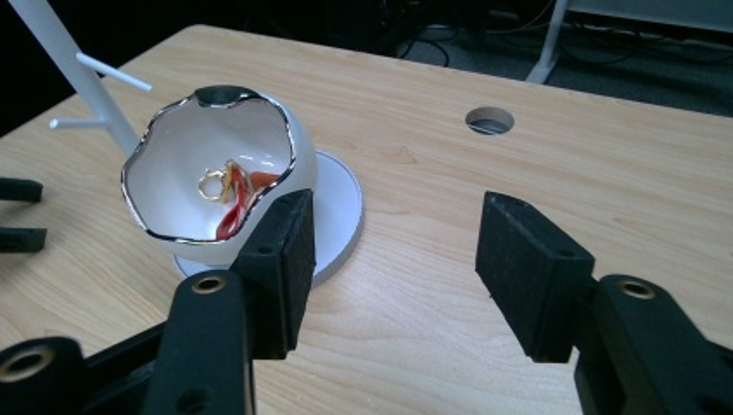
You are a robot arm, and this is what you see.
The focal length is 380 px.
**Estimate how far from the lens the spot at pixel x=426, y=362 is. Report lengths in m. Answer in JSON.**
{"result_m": 0.245}

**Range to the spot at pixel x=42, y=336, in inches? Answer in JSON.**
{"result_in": 11.3}

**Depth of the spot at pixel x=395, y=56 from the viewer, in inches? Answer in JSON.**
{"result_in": 69.0}

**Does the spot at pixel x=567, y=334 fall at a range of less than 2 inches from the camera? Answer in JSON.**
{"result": false}

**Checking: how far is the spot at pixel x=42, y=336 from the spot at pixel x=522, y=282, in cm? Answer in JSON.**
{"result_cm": 35.9}

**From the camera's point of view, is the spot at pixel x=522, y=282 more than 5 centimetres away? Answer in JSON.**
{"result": true}

